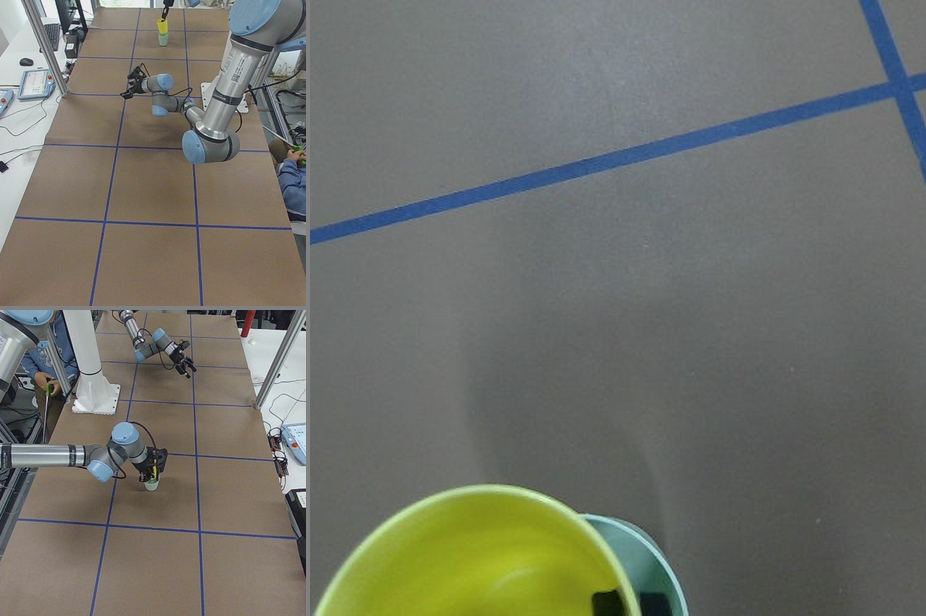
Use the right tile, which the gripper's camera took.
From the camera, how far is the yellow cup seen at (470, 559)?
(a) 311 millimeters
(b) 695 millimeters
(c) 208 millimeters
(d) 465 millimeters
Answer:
c
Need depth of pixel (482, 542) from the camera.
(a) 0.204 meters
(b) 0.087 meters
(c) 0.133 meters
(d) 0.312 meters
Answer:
a
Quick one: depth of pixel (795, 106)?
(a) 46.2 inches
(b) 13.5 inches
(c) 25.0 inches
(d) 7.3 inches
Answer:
b
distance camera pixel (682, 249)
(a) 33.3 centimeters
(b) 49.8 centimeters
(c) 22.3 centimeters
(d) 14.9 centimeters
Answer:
a
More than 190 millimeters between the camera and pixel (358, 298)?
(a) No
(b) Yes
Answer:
b
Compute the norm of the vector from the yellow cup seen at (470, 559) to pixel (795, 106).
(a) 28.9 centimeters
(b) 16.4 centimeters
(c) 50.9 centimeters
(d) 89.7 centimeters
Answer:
a
